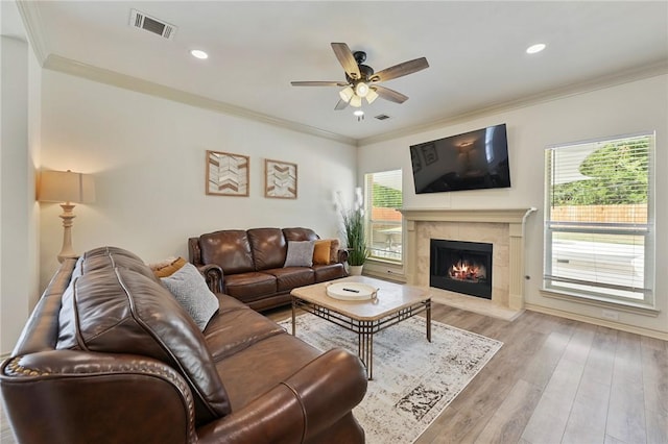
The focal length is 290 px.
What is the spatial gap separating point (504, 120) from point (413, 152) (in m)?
1.31

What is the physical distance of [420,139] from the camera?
464cm

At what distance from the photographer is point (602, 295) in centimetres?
307

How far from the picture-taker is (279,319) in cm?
319

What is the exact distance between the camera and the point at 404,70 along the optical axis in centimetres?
229

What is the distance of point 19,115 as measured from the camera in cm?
223

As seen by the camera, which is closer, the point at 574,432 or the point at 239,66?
the point at 574,432

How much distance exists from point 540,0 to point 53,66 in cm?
421

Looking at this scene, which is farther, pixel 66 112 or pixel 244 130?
pixel 244 130

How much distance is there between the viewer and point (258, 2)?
6.59 ft

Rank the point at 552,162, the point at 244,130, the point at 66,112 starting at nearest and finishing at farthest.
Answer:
the point at 66,112 → the point at 552,162 → the point at 244,130

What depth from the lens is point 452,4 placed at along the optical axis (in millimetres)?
2008

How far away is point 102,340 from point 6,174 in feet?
8.40

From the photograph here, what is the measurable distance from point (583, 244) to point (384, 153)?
10.3 feet

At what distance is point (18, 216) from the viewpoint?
2.27 metres

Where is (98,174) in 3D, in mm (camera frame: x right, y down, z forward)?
(-2519, -508, 3062)

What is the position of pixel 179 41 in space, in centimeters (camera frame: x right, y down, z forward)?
(-133, -156, 246)

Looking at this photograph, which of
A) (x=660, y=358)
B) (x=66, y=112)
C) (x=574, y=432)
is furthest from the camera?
(x=66, y=112)

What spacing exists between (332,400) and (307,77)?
3.05 m

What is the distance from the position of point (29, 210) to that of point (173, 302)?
89.3 inches

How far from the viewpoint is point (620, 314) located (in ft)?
9.62

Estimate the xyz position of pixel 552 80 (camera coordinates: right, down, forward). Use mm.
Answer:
(2357, -1525, 3084)

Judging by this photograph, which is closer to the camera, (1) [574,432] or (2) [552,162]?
(1) [574,432]
